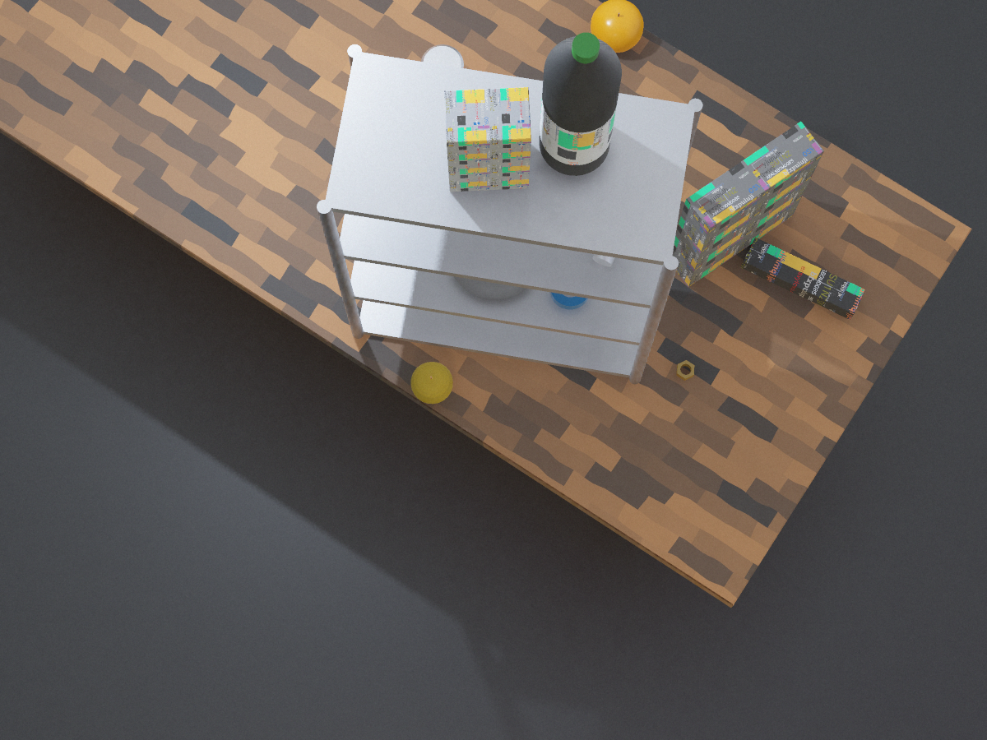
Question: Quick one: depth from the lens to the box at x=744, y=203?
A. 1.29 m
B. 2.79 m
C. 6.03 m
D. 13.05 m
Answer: B

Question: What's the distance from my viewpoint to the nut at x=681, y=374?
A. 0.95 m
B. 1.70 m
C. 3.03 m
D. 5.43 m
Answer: C

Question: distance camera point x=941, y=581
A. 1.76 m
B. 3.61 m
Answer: B

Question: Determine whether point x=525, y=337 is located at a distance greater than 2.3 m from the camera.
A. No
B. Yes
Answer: B

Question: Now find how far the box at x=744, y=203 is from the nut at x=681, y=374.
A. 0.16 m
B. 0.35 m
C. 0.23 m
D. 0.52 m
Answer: B

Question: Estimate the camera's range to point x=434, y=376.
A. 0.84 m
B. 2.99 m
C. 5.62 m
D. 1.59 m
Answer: B

